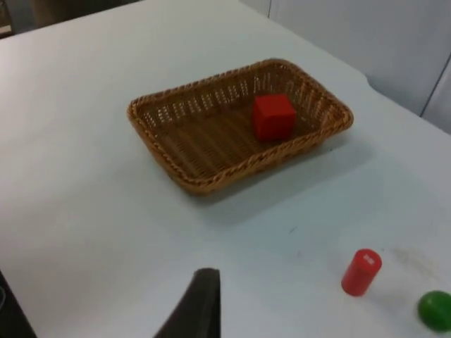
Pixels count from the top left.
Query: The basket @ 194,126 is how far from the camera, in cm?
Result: 65.4 cm
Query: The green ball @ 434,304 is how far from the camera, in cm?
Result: 45.8 cm
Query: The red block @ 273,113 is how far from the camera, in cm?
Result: 60.3 cm
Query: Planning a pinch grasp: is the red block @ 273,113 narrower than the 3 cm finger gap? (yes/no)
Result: no
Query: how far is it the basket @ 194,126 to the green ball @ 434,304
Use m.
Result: 0.395 m
